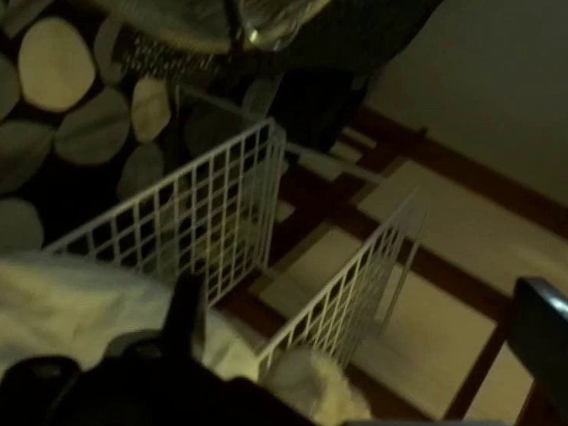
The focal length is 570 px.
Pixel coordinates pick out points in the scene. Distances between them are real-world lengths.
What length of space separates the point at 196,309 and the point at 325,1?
28.2 centimetres

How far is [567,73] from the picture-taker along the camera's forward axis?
0.859 meters

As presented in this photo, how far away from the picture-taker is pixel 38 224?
63.6 centimetres

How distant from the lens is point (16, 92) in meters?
0.525

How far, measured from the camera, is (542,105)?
2.941 ft

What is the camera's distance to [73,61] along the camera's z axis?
21.87 inches

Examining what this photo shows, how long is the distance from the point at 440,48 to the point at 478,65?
6.6 centimetres

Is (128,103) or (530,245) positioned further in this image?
(530,245)

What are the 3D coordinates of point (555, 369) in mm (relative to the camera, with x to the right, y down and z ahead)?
(65, 38, 140)

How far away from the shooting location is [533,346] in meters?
0.150

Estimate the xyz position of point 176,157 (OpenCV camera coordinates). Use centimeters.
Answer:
(-14.8, -7.5, 76.9)

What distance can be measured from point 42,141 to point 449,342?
56.1 centimetres

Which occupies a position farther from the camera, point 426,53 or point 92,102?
point 426,53

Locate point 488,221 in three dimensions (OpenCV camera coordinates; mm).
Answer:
(319, 15, 910)

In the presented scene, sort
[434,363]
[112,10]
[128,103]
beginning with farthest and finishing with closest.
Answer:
[434,363]
[128,103]
[112,10]

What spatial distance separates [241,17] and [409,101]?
0.743 meters

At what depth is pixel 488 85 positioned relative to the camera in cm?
92.4

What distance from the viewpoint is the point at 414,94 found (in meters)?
0.994

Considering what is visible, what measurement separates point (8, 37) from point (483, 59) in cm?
69.9

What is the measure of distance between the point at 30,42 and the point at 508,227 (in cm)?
72.4

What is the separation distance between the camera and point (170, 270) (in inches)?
26.70

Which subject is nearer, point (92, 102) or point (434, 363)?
point (92, 102)

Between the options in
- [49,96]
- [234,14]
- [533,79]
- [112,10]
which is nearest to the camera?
[112,10]
